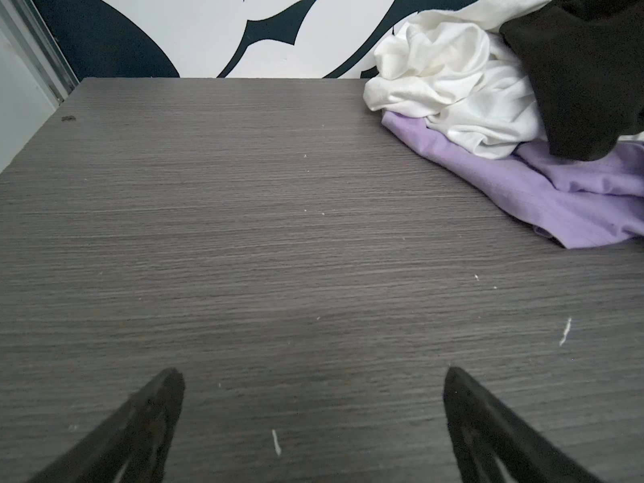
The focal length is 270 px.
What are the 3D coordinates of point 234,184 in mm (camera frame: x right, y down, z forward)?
(-80, -49, 240)

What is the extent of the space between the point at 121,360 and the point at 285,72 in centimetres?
40.1

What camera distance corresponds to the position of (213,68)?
386 mm

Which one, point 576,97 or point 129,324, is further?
point 576,97

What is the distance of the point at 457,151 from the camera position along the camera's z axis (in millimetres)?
255

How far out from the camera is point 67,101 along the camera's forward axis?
1.004ft

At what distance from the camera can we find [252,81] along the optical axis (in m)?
0.362

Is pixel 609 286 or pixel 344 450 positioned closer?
pixel 344 450

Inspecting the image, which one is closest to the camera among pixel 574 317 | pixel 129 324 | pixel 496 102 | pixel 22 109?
pixel 129 324

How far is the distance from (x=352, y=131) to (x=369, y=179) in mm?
77

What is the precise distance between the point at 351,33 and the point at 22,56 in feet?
1.378

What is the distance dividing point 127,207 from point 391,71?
0.284 meters

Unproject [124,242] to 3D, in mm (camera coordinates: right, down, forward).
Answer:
(-151, 0, 197)

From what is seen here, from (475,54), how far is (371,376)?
275 mm

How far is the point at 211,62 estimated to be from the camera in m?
0.380

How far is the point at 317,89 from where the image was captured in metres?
0.359

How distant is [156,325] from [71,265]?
8.5cm

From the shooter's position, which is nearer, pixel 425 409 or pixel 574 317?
pixel 425 409

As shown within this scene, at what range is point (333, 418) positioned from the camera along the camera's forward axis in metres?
0.145

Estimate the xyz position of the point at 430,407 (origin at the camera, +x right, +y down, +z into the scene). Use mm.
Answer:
(58, 83, 151)

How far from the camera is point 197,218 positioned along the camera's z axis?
0.706ft

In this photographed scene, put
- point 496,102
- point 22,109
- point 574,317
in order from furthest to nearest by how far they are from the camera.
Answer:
point 22,109 → point 496,102 → point 574,317

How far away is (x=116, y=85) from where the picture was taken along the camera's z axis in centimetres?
33.3
